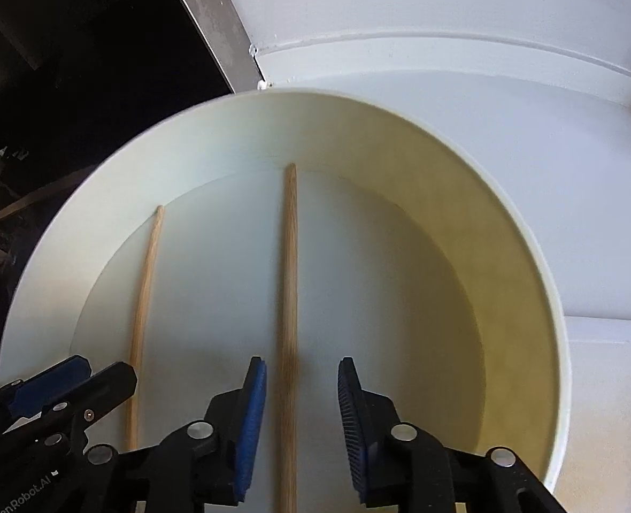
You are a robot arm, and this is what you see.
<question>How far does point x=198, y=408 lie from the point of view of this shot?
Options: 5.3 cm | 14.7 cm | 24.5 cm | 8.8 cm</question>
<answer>14.7 cm</answer>
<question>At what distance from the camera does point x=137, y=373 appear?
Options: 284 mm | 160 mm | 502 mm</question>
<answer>160 mm</answer>
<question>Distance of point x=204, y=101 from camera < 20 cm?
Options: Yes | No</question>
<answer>No</answer>
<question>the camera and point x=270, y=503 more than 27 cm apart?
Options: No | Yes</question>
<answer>No</answer>
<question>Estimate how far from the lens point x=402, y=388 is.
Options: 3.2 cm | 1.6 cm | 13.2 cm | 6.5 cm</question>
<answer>13.2 cm</answer>
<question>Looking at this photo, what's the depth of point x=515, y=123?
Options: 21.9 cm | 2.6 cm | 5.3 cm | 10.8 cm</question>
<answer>21.9 cm</answer>
